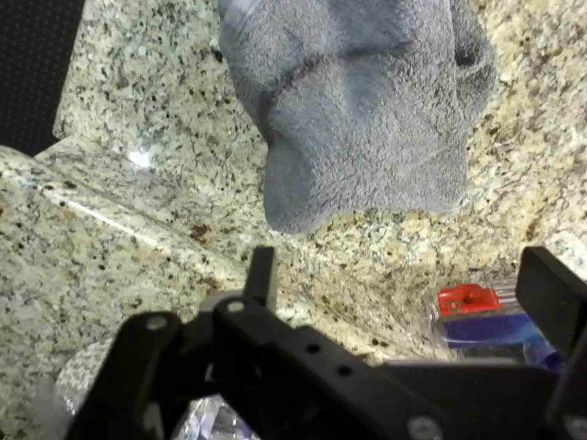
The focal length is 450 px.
- Work out how far the red-marked bottle located at (491, 330) is from the camera's viewpoint.
- around 47.7 cm
- Need depth of the granite counter located at (570, 153) from the camera.
- around 43.4 cm
- Which one's nearer, the grey towel located at (375, 140) or the spot at pixel (528, 397)?
- the spot at pixel (528, 397)
- how much farther is the spot at pixel (28, 98) compared to the spot at pixel (417, 150)
- around 102.2 cm
